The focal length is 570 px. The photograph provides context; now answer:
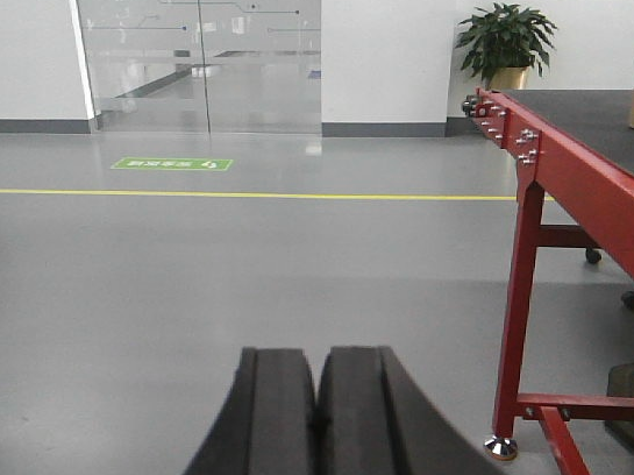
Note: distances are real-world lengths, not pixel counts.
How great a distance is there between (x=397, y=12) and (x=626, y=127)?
3208mm

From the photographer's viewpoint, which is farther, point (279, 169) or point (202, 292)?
point (279, 169)

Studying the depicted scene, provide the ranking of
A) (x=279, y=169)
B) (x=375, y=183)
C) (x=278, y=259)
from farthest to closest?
(x=279, y=169) → (x=375, y=183) → (x=278, y=259)

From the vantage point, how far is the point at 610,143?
1.00 metres

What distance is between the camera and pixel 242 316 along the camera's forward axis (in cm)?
191.7

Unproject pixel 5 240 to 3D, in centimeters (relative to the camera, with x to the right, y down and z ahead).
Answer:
(-136.8, 1.3, 255.0)

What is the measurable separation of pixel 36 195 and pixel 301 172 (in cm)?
146.4

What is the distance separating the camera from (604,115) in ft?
4.09

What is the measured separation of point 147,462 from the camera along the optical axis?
4.400 ft

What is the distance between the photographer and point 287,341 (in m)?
1.78

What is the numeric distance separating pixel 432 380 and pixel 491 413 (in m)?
0.18

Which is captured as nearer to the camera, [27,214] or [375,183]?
[27,214]

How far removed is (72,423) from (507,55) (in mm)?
3597

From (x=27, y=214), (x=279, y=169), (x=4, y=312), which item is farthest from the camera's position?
(x=279, y=169)

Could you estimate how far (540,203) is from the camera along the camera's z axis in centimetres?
118.9

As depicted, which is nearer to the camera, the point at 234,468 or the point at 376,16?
the point at 234,468

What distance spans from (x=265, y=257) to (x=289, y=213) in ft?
1.70

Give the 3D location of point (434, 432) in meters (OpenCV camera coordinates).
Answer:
(0.019, 0.031, 0.092)

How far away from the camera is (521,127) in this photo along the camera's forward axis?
124.8 cm

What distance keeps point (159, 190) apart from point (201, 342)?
1.60 m

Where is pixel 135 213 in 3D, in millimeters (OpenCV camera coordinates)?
(-889, -117, 2835)

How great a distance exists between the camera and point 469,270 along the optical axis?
2.20 meters

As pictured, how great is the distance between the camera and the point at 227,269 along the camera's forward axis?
7.366 ft
